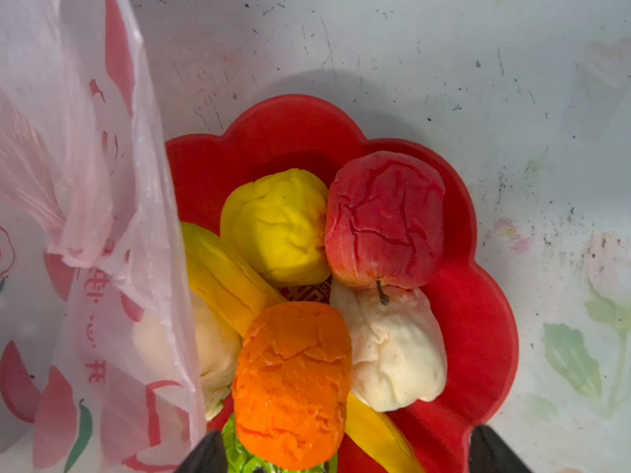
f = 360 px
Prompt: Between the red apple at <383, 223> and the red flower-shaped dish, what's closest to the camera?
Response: The red apple

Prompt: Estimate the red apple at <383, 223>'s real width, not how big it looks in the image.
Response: 58 millimetres

